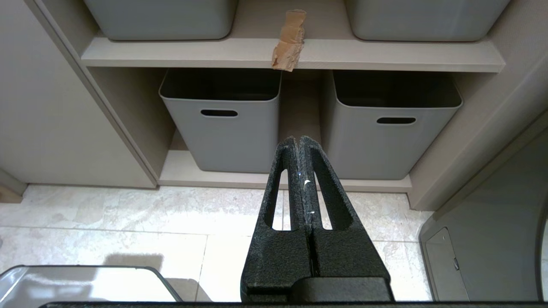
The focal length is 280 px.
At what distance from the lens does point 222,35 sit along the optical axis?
490 millimetres

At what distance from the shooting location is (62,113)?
565mm

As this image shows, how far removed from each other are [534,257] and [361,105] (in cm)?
55.4

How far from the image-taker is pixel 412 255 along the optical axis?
0.718 meters

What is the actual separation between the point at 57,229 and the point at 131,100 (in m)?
0.446

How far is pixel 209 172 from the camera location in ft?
2.706

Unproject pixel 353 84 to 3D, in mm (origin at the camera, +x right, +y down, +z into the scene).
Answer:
(232, -205, 818)

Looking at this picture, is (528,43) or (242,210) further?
(242,210)

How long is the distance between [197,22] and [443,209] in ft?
2.291

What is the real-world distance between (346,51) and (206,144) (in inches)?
15.89

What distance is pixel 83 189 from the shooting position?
2.730 ft

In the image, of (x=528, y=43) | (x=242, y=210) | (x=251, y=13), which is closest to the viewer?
(x=528, y=43)

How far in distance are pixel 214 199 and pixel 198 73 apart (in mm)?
361

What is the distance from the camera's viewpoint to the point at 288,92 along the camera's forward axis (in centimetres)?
103.3

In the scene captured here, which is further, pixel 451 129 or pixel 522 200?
pixel 451 129

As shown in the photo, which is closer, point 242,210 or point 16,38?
point 16,38

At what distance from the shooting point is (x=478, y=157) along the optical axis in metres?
0.560

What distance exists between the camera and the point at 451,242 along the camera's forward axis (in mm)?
589

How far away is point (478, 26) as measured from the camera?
44.7 centimetres

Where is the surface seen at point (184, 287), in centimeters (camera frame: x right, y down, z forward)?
(-21.9, 32.7, 66.9)

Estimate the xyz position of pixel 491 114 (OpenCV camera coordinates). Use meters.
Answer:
(0.386, -0.070, 0.487)

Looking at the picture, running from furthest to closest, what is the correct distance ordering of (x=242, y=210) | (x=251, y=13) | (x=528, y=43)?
(x=242, y=210), (x=251, y=13), (x=528, y=43)

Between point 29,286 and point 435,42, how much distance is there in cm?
78.5
